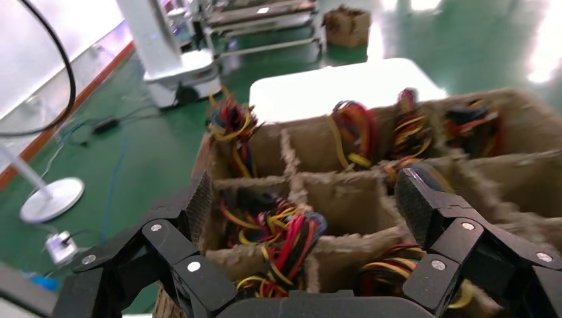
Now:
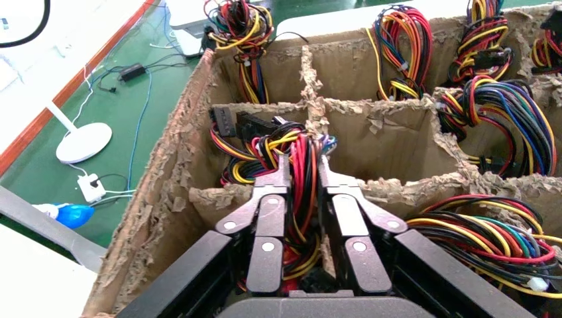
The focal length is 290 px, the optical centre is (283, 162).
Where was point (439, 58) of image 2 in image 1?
[382, 134]
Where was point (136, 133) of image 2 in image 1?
[110, 186]
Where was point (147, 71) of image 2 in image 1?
[120, 124]
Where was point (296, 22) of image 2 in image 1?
[267, 83]
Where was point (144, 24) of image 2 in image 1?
[116, 77]
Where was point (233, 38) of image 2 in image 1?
[229, 132]
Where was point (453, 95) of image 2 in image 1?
[393, 167]
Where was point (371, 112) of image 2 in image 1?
[336, 181]
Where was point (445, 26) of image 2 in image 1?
[383, 112]
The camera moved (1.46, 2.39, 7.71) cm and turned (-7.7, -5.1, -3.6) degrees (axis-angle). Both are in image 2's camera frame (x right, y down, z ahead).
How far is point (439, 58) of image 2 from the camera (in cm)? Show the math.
In image 1: (382, 134)
Lens distortion: small
Corrected for the turn = (382, 134) rotated by (7.7, 5.1, 3.6) degrees = (417, 100)
Disparity in y = 100 − 58 = 42 px
Pixels from centre = 100 − 162 = -62 px
Depth = (focal length × move down − pixels from centre × move ahead) ÷ disparity = (290 × 2.39 − (-62) × 7.71) ÷ 42 = (693.1 − (-478.02)) ÷ 42 = 1171.12 ÷ 42 = 27.9 cm
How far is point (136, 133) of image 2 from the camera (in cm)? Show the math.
In image 1: (110, 186)
Lens distortion: small
Corrected for the turn = (110, 186) rotated by (7.7, 5.1, 3.6) degrees = (143, 137)
Disparity in x = 143 − 136 = 7 px, too small to triangulate
Depth by eye ≈ 211.2 cm
